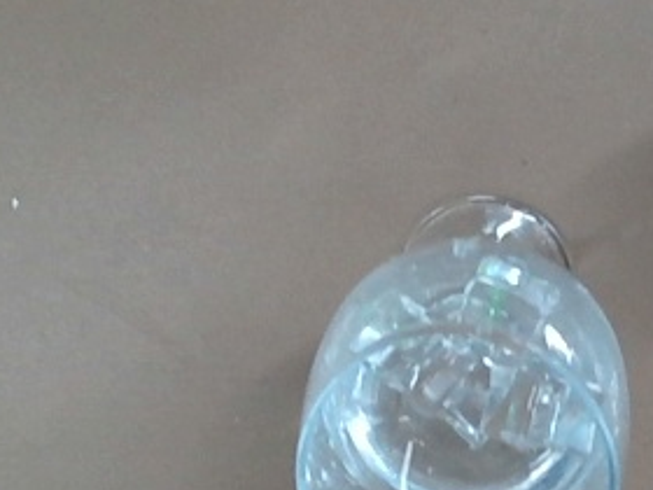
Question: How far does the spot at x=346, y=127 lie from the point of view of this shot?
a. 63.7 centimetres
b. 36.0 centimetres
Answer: b

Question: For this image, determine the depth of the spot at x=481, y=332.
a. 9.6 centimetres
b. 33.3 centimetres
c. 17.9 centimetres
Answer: c

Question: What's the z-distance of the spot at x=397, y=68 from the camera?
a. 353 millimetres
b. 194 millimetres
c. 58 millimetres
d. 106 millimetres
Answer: a

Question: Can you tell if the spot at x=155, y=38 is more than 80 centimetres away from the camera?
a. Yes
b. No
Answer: b

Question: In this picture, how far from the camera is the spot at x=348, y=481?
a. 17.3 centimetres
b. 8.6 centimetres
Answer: a

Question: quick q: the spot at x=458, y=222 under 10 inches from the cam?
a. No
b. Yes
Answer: a

